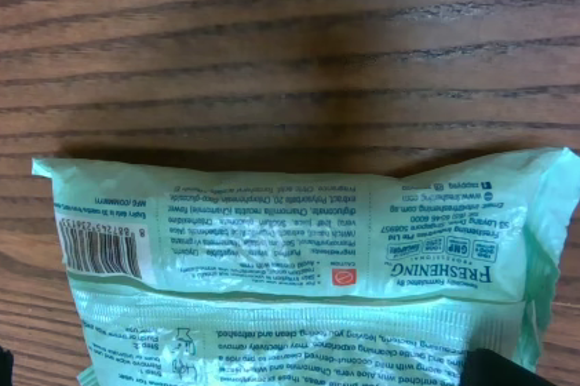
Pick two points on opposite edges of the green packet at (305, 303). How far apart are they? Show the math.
Real size ≈ 11.1 cm
Edges: (77, 308), (551, 298)
Size in the image = √((551 - 77)² + (308 - 298)²) = 474 px
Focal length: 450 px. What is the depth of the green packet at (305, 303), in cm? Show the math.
Distance from the camera = focal length · real size / size in the image = 450 · 11.1 / 474 = 10.5 cm
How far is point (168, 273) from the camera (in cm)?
10.6
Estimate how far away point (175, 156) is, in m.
0.123
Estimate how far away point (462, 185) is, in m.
0.086
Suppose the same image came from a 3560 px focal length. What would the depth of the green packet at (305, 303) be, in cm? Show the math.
Distance from the camera = focal length · real size / size in the image = 3560 · 11.1 / 474 = 83.4 cm
